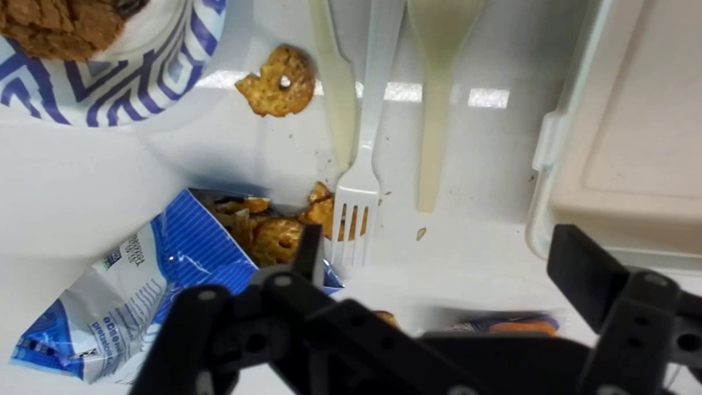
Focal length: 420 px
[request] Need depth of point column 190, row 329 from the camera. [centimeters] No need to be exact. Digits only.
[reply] 10
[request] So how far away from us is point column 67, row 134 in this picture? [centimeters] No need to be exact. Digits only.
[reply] 25
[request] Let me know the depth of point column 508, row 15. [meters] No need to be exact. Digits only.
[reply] 0.20
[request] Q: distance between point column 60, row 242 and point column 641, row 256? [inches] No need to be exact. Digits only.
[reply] 15
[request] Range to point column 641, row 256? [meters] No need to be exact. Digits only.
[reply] 0.24
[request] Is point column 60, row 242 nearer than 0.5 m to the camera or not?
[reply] yes
